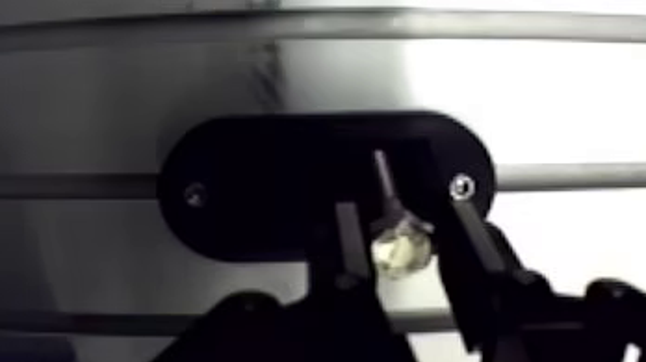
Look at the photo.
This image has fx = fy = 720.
**How far does the black oval holder at (255, 188) lie from the point of view of this shot? Give it in cm. Round it. Leave out the unit.**
22

